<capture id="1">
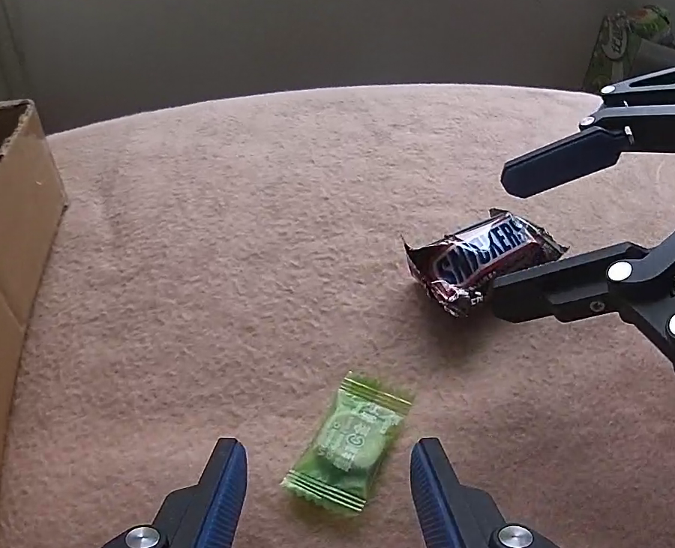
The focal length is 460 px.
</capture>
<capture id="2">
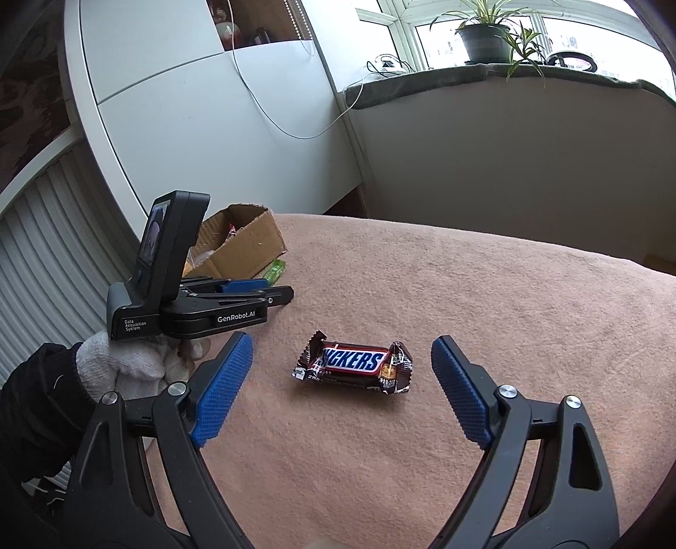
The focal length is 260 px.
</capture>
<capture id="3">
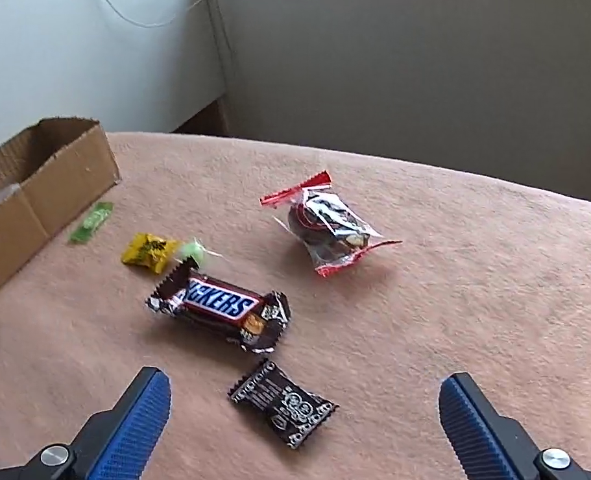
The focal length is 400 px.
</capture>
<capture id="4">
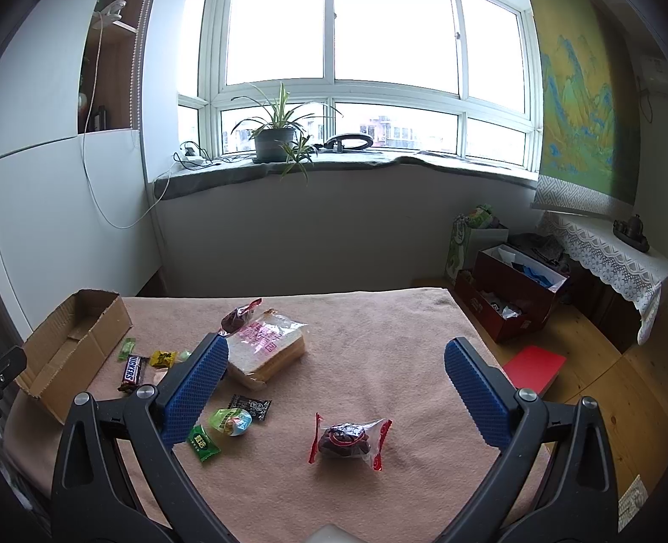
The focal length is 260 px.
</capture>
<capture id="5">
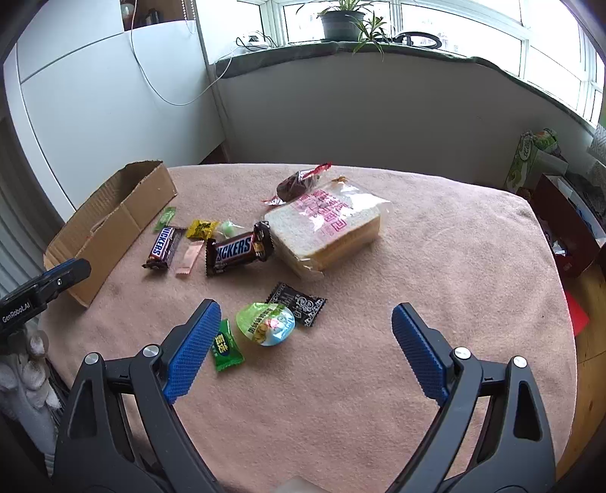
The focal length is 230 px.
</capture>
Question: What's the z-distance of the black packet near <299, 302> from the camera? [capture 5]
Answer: The black packet near <299, 302> sits about 19.0 centimeters away.

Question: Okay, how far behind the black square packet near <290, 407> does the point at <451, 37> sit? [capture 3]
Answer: It's 40.9 centimeters deeper.

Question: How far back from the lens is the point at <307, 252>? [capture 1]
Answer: I'd estimate 19.7 centimeters.

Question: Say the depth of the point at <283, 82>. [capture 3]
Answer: I'd estimate 78.8 centimeters.

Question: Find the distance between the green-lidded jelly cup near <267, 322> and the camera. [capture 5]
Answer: I'd say 16.7 centimeters.

